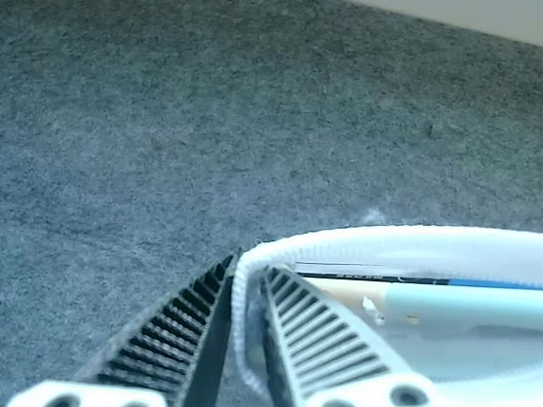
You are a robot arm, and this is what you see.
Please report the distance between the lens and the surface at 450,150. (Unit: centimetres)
33.5 centimetres.
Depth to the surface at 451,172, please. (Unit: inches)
12.9 inches.
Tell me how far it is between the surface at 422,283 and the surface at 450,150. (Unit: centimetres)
22.5 centimetres.
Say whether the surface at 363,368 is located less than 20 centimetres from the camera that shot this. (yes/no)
Yes.
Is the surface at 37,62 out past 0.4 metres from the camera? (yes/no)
No.
